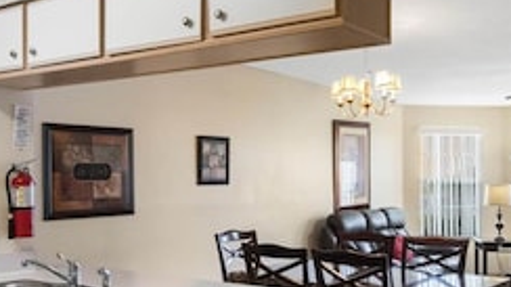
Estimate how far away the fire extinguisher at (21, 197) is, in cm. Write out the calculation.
Edge pixels: (19, 164), (19, 239)
True span ≈ 36.2 cm
Span in pixels = 239 − 164 = 75 px
Focal length ≈ 650 px
Distance = focal length × true span ÷ span in pixels = 650 × 36.2 ÷ 75 = 313.7 cm
